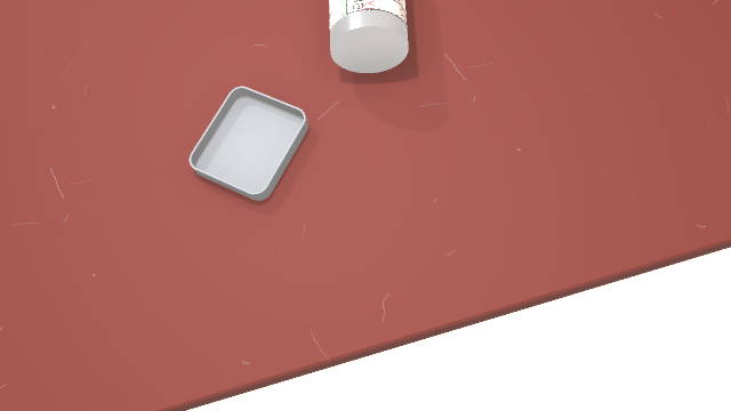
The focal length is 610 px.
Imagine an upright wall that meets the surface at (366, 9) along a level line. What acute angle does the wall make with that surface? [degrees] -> 89
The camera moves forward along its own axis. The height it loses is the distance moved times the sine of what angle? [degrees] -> 68
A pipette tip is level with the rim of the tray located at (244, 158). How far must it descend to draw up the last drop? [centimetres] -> 1
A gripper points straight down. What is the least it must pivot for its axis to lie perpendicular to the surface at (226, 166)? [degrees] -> 0
